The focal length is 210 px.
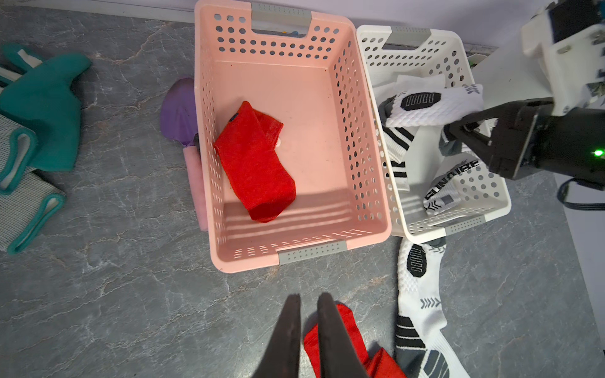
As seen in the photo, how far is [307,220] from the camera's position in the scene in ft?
1.05

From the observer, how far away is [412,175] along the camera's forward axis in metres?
0.39

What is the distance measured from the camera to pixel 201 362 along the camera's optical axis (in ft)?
0.86

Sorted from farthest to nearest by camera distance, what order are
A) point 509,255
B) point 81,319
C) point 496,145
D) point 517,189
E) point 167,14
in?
point 517,189, point 509,255, point 167,14, point 81,319, point 496,145

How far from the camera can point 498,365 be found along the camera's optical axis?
14.73 inches

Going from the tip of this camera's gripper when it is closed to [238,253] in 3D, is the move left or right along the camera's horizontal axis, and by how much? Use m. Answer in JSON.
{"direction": "left", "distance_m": 0.078}

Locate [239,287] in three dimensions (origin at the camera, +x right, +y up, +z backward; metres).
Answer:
(-0.088, -0.128, -0.286)

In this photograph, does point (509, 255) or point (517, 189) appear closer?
point (509, 255)

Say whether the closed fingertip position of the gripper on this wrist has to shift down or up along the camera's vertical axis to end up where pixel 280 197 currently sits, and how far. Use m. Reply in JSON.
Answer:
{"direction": "up", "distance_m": 0.036}

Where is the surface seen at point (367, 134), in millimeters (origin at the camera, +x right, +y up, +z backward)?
(86, 66, -291)

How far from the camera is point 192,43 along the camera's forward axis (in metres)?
0.32

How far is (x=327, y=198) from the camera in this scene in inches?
13.20

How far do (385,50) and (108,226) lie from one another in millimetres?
463

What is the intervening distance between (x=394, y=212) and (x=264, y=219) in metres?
0.17

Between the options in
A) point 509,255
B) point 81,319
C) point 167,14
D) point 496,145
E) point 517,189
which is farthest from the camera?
point 517,189

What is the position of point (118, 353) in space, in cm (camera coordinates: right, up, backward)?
(-21.3, -17.8, -24.2)

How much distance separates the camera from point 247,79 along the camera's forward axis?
0.33m

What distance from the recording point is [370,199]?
11.57 inches

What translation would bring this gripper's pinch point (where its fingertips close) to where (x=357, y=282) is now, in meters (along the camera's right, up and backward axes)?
(0.082, -0.090, -0.235)

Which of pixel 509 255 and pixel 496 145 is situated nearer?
pixel 496 145

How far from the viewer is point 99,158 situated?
10.50 inches

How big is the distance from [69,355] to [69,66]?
312 mm

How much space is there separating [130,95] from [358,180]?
33.6cm

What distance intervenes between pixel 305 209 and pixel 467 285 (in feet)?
1.08

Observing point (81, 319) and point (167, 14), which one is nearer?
point (81, 319)

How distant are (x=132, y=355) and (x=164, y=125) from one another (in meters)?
0.26

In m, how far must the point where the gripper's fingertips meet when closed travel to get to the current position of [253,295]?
0.22
